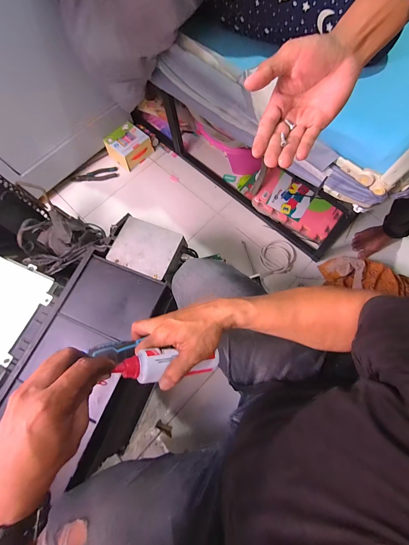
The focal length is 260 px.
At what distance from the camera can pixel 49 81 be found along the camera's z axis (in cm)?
91.1

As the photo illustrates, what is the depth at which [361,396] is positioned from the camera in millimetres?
242

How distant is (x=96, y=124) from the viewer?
110.6 cm

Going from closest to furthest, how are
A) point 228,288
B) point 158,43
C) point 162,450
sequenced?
point 228,288 → point 158,43 → point 162,450

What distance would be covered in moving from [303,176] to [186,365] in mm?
526

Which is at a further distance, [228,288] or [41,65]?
[41,65]

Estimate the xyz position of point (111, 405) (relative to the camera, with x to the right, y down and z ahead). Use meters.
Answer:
(-0.186, 0.267, 0.564)

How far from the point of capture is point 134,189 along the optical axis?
1151 mm

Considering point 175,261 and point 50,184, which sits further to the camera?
point 50,184

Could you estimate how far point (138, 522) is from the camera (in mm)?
430

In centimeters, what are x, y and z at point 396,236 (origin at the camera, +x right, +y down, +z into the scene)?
(66.3, -12.6, 87.4)

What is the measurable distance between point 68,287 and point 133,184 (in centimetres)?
67.9

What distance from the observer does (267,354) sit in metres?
0.492

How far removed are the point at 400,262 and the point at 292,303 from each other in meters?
0.837

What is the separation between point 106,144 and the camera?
3.851ft

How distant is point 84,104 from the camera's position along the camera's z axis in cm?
102.6

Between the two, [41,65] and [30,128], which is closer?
[41,65]

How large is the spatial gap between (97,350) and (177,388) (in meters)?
0.582

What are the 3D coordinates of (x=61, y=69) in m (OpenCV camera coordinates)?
(-0.501, -0.720, 0.908)

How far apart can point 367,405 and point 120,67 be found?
0.942m

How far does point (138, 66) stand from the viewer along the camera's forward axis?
698mm

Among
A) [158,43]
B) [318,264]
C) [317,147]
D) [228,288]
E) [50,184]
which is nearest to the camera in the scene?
[228,288]

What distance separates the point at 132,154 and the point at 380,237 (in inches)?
41.06
